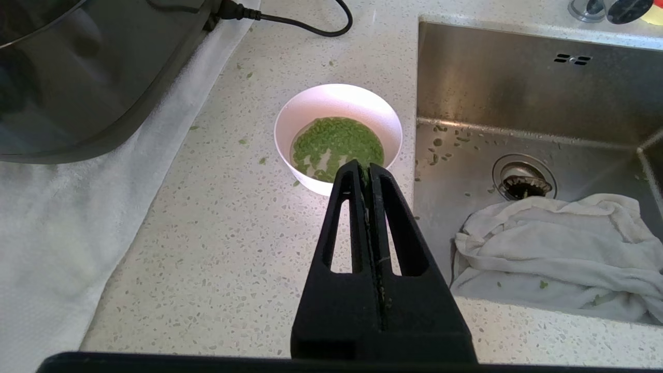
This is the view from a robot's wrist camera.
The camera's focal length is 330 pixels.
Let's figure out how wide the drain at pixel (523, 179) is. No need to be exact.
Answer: 11 centimeters
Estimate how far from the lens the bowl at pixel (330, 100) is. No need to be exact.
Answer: 34 centimeters
